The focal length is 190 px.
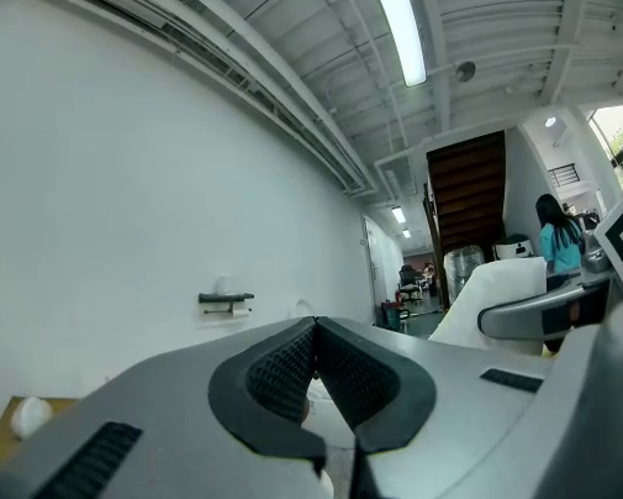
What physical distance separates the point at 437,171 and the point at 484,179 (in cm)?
93.6

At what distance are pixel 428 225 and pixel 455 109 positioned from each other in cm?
251.9

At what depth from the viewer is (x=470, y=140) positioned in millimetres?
2011

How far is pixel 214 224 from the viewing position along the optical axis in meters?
1.016

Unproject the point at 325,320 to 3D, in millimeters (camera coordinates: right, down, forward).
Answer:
(8, 40, 103)

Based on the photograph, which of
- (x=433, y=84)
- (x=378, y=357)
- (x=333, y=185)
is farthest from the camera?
(x=333, y=185)

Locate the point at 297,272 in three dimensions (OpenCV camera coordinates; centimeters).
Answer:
(-11.8, 20.0, 162.2)

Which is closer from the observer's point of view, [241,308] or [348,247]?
[241,308]

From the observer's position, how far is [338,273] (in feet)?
7.574

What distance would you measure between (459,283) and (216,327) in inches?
130.60

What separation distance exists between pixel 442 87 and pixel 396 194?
223.9 cm

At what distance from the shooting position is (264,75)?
102.8 cm

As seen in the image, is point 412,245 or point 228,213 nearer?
point 228,213

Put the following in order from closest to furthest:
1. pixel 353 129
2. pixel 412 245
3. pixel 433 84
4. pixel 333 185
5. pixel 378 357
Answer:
pixel 378 357 → pixel 433 84 → pixel 353 129 → pixel 333 185 → pixel 412 245

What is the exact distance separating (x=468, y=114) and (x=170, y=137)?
3.332m

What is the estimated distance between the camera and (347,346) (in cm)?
8.3

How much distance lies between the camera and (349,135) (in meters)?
2.202

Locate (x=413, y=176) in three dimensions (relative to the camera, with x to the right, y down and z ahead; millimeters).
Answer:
(1781, -1242, 2829)

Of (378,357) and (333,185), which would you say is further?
(333,185)

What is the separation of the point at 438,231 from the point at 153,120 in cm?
440.7

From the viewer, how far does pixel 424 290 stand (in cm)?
470.1

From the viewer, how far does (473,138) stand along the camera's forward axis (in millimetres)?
1938

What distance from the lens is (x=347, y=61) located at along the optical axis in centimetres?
119.8
